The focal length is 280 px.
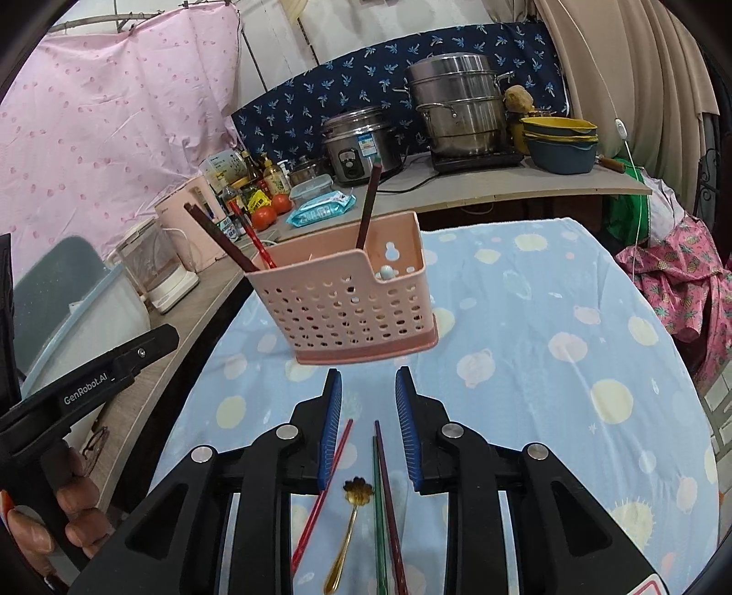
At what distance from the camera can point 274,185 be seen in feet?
3.359

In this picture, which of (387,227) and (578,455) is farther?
(387,227)

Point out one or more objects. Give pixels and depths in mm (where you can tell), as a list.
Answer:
- dark purple chopstick [389,499]: 203 mm
- red chopstick [323,494]
- gold spoon [348,527]: 192 mm
- pink perforated utensil holder [350,302]: 285 mm

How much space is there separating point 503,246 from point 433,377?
0.278 meters

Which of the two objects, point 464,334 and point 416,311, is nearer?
point 416,311

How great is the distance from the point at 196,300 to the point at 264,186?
0.673m

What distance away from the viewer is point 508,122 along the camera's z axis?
73.0 cm

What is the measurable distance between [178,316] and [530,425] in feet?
2.120

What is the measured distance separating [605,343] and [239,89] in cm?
161.0

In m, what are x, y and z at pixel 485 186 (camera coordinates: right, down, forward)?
(0.288, -0.296, 0.607)

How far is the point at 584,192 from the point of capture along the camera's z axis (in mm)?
488

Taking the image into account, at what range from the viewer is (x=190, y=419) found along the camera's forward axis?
0.336 meters

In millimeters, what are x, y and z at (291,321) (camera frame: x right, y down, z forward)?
(-87, 15, 315)

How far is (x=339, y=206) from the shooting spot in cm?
71.6

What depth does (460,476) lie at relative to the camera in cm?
5.8

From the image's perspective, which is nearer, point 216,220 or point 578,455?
point 578,455

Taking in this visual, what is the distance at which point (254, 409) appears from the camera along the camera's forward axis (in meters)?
0.323

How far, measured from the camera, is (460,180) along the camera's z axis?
68.8cm
